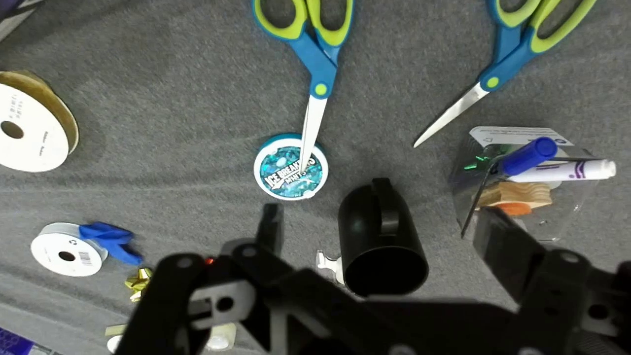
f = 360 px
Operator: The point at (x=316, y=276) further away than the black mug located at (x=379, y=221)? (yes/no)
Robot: No.
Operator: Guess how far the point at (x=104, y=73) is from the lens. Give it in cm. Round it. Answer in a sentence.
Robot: From the viewpoint of this photo, the point at (x=104, y=73) is 33 cm away.
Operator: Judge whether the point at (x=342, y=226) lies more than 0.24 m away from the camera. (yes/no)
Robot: Yes.
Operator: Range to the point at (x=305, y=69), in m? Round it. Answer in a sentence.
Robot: The depth of the point at (x=305, y=69) is 0.33 m.
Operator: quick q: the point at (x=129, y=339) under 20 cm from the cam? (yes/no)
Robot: Yes.
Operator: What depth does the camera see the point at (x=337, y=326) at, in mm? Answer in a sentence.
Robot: Relative to the camera, the point at (x=337, y=326) sits at a depth of 77 mm.
